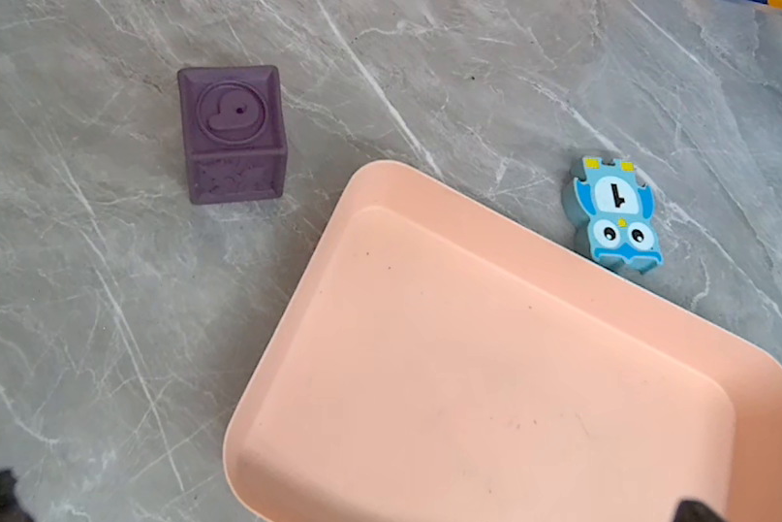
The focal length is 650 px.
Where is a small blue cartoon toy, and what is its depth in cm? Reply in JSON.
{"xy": [609, 205], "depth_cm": 40.9}
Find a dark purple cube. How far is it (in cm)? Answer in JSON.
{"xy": [229, 99], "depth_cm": 35.8}
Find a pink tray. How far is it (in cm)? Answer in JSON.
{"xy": [486, 414], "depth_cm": 35.6}
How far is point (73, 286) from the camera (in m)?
0.351
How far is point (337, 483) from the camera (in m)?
0.328
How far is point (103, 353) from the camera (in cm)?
33.8
